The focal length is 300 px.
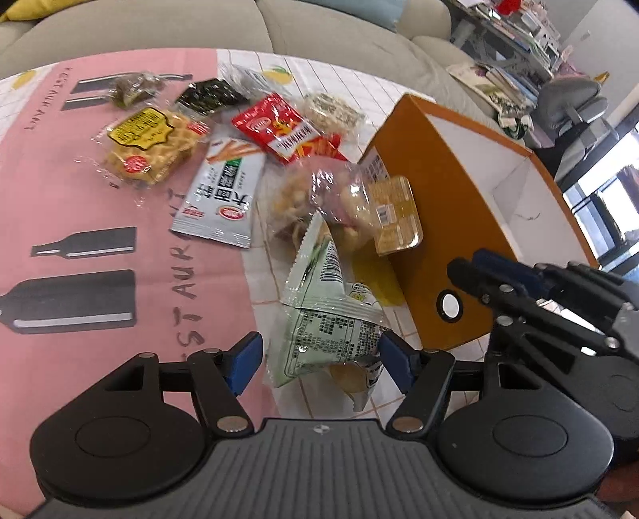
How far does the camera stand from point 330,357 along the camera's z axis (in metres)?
0.15

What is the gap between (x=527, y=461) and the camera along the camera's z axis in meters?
0.04

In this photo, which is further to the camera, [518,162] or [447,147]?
[518,162]

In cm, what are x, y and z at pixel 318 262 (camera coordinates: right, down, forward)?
(-0.2, -0.2, 16.9)

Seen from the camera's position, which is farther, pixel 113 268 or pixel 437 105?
pixel 437 105

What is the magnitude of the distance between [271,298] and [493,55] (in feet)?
5.52

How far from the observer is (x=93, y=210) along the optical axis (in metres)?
0.19

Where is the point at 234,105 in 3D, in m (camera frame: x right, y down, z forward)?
(-0.095, -0.175, 0.282)

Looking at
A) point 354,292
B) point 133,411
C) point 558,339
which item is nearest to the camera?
point 133,411

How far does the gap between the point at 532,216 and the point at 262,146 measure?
406 millimetres

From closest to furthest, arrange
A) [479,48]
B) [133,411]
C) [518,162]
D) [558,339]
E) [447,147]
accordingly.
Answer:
[133,411] < [558,339] < [447,147] < [518,162] < [479,48]

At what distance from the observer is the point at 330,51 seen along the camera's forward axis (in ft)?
1.72

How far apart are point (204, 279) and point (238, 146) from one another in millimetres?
140

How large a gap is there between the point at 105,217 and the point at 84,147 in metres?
0.10

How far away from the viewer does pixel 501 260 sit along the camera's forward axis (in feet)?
0.53

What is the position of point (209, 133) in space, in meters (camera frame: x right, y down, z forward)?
(-0.114, -0.134, 0.264)

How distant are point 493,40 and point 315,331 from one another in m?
1.74

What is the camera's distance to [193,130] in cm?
23.4

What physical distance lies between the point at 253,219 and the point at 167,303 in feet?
0.33

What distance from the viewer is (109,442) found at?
0.04m

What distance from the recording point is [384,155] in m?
0.27

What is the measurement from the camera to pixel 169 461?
4.4 centimetres

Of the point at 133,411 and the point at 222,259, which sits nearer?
the point at 133,411
